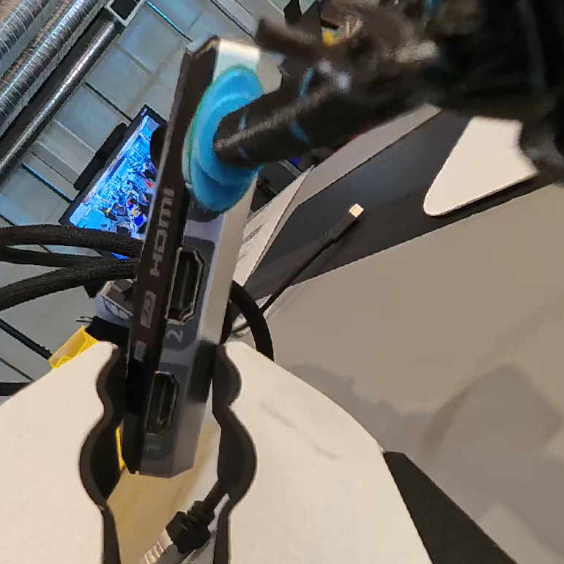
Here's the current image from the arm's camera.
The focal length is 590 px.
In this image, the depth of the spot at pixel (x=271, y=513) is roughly 79 millimeters.
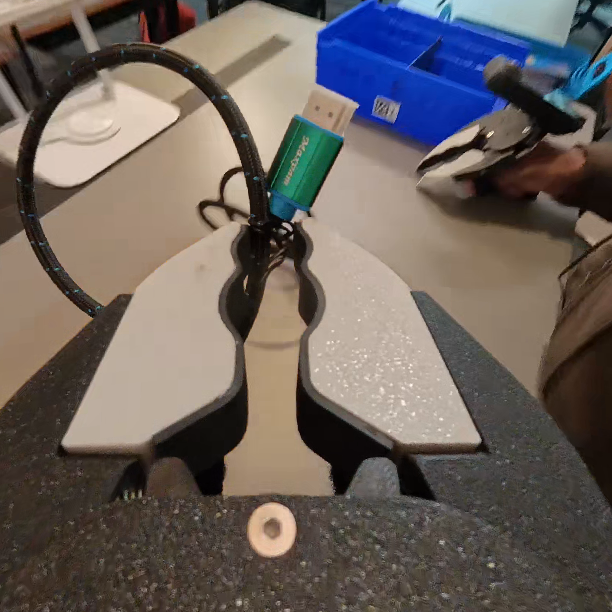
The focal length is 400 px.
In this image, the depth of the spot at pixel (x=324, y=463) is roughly 354 millimeters.
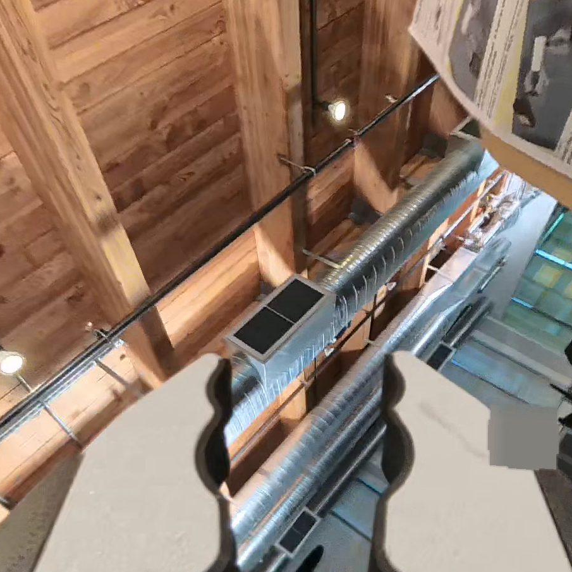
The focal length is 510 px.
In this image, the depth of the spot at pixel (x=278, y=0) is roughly 2604 millimeters.
